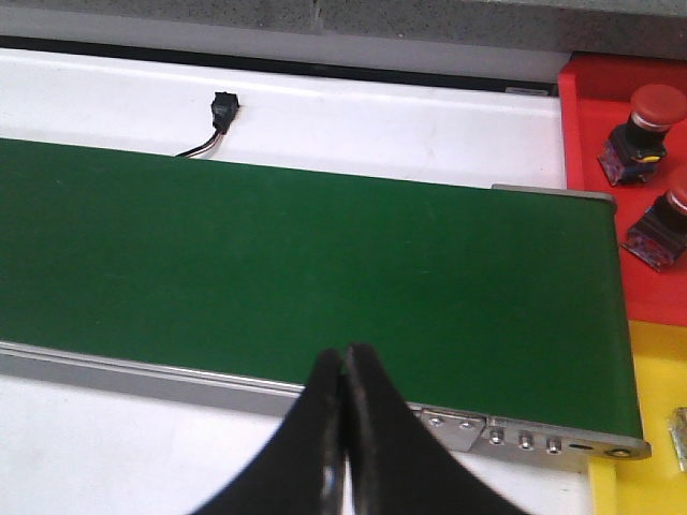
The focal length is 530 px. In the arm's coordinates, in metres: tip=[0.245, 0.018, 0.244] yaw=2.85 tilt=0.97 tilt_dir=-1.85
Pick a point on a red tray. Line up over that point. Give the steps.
Red tray: at (597, 85)
Spot straight below the gripper: (363, 512)
Gap right in the image ≈ 0.216 m
Gap up in the image ≈ 0.338 m
Image right, in the arm's axes = (cos(yaw), sin(yaw)) = (cos(2.85), sin(2.85)) = (-0.958, 0.287)
Image up, in the arm's axes = (-sin(yaw), cos(yaw)) = (-0.287, -0.958)
Move = gap right * image right + gap up * image up = 0.216 * (-0.958, 0.287) + 0.338 * (-0.287, -0.958) = (-0.304, -0.262) m
Goal = tip + move = (0.245, 0.018) + (-0.304, -0.262) = (-0.059, -0.244) m
Length of the move = sqrt((-0.304)^2 + (-0.262)^2) = 0.401 m
Lined up before moving (within 0.02 m)? 0.401 >= 0.02, so no
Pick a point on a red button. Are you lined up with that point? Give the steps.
Red button: at (659, 104)
Spot straight below the gripper: (363, 512)
Gap right in the image ≈ 0.214 m
Gap up in the image ≈ 0.248 m
Image right, in the arm's axes = (cos(yaw), sin(yaw)) = (cos(2.85), sin(2.85)) = (-0.958, 0.287)
Image up, in the arm's axes = (-sin(yaw), cos(yaw)) = (-0.287, -0.958)
Move = gap right * image right + gap up * image up = 0.214 * (-0.958, 0.287) + 0.248 * (-0.287, -0.958) = (-0.276, -0.176) m
Goal = tip + move = (0.245, 0.018) + (-0.276, -0.176) = (-0.031, -0.158) m
Length of the move = sqrt((-0.276)^2 + (-0.176)^2) = 0.327 m
Lined up (within 0.02 m)? 0.327 >= 0.02, so no
